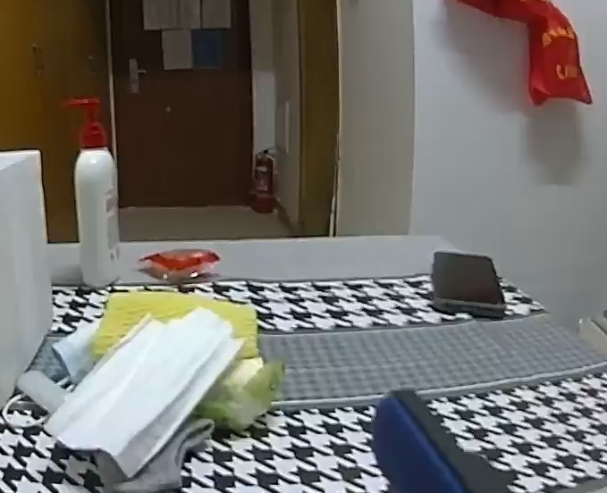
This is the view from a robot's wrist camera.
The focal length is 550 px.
From the camera's point of view, which is nearer: the spot at <124, 162> or the spot at <587, 100>?
The spot at <587, 100>

Range to the spot at <562, 174>?
163 centimeters

the spot at <195, 361> or the spot at <528, 247> nearer to camera
The spot at <195, 361>

what depth is the spot at <216, 171> at
407 centimeters

What distance separates the spot at <199, 195> from the camera?
409 centimeters

How much distance lies between the spot at <528, 247> and the spot at <562, 174>, point to point?
26 centimeters

